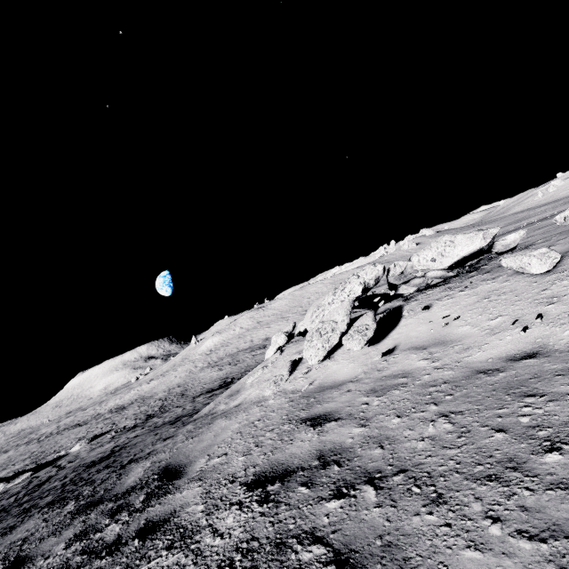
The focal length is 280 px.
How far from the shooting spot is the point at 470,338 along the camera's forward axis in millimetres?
3713

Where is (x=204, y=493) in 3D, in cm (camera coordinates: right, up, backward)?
(-84, -218, -297)

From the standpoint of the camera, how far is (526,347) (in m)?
2.96

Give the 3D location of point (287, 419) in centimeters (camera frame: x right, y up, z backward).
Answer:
(4, -188, -396)

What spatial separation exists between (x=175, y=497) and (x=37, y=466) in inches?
1545

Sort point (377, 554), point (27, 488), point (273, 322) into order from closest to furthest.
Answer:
point (377, 554) → point (27, 488) → point (273, 322)

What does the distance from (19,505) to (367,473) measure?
13.5 metres

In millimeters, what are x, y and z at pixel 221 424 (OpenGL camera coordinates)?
(-1208, -2699, -5484)

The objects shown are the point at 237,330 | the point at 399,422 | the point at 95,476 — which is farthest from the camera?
the point at 237,330

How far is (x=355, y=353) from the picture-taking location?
214 inches

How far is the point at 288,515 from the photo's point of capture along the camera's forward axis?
202 centimetres

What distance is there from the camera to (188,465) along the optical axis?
410cm

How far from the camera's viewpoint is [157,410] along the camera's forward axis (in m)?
32.3

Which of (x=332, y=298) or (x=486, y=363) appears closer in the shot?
(x=486, y=363)

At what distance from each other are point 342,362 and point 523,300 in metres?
2.89

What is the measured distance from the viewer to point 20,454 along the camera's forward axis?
161 feet

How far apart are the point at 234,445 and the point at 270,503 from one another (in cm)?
188

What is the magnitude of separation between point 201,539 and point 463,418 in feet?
7.47

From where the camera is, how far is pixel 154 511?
3156mm

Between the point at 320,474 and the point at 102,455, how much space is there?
51.3 feet

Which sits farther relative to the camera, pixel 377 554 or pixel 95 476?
pixel 95 476

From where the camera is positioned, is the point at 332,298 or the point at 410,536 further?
the point at 332,298

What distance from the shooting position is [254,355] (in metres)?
43.6
